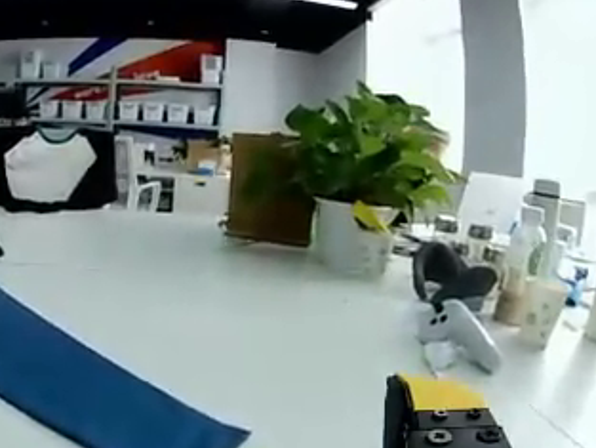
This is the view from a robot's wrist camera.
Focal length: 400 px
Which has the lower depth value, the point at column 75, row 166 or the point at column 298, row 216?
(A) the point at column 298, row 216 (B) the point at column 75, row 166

A

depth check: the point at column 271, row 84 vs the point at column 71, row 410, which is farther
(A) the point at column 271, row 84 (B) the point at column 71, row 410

A

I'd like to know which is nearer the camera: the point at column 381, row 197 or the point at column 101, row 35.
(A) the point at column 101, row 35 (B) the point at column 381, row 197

B

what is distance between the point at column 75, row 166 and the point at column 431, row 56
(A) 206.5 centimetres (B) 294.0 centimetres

B

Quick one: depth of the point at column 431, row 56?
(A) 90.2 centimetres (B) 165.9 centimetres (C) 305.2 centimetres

C

